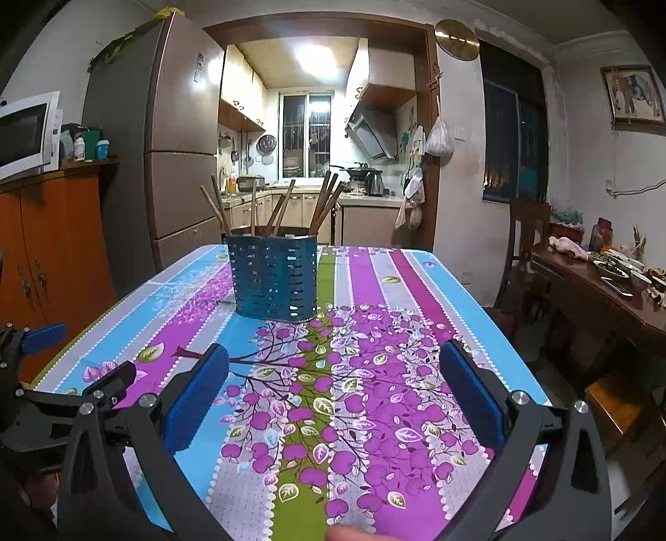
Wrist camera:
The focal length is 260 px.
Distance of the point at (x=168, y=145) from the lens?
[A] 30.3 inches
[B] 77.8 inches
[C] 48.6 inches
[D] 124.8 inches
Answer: A
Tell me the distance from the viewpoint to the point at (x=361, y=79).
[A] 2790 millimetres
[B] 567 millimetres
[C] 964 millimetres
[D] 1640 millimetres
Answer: D
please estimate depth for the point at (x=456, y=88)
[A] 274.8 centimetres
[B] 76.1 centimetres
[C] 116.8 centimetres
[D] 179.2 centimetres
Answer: C
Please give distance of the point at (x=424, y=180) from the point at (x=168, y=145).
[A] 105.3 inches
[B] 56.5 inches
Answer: B
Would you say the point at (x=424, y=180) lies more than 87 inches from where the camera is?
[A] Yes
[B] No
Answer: B
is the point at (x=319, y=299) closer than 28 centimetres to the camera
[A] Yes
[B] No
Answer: B
